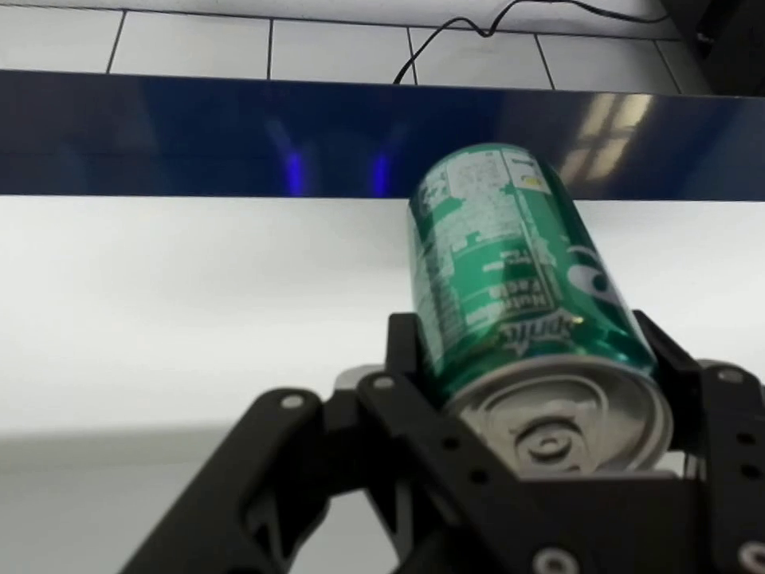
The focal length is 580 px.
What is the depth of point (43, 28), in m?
0.785
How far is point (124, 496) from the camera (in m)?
0.445
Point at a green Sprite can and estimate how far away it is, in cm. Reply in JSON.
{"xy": [541, 361], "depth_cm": 12.3}
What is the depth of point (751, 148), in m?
0.286
